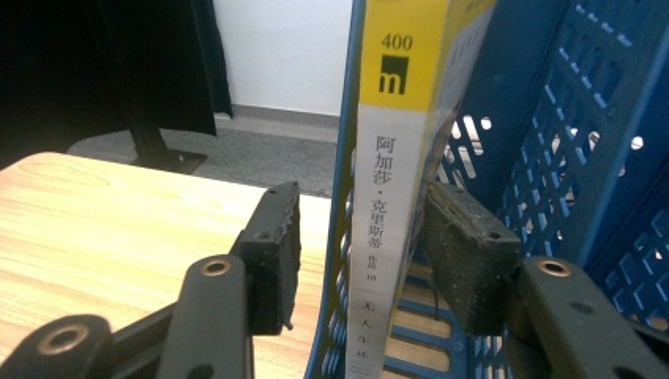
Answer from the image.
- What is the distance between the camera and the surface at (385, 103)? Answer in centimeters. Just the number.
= 7.2
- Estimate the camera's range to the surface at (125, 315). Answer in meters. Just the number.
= 0.259
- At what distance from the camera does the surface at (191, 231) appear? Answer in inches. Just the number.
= 13.0
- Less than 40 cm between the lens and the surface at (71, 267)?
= Yep
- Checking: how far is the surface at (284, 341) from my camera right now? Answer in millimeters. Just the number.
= 243
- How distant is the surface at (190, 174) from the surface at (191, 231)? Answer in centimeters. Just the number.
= 127.8
